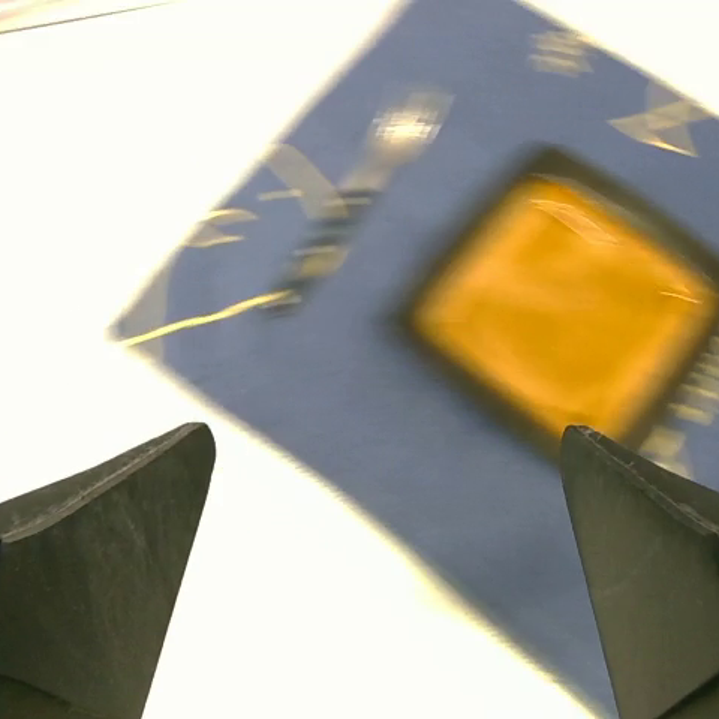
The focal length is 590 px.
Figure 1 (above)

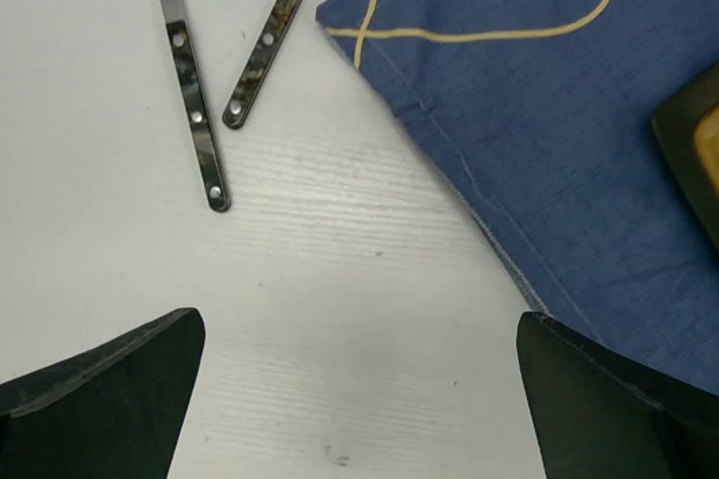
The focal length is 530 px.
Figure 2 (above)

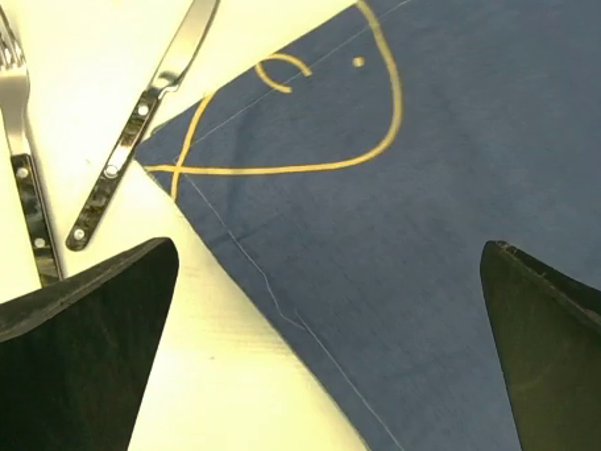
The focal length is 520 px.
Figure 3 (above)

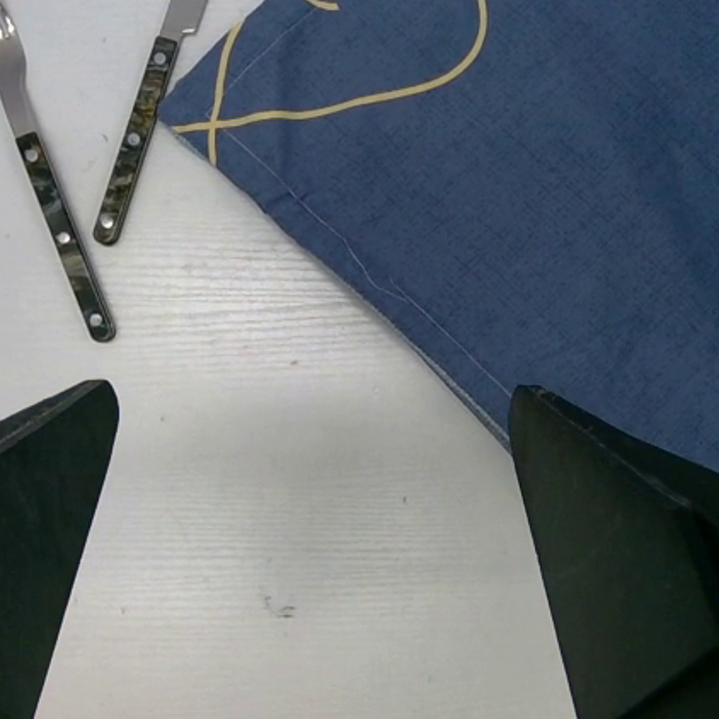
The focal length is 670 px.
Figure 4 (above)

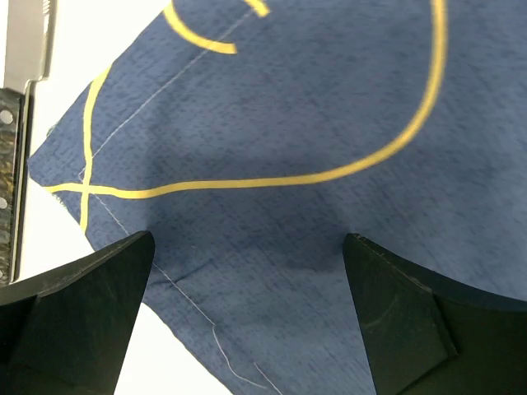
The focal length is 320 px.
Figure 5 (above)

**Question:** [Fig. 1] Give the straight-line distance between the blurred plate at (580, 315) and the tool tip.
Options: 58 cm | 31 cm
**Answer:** 31 cm

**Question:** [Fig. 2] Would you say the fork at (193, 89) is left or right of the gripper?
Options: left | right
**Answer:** left

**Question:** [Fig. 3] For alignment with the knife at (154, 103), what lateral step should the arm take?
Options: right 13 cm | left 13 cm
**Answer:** left 13 cm

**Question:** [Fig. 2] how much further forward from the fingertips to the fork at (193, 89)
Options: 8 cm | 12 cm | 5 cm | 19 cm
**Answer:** 19 cm

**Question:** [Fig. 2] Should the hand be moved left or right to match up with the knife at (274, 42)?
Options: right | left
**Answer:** left

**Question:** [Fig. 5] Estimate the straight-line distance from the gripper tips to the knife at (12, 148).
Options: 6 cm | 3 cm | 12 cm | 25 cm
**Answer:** 12 cm

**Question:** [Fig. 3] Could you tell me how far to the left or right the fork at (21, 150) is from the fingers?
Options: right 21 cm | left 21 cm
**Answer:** left 21 cm

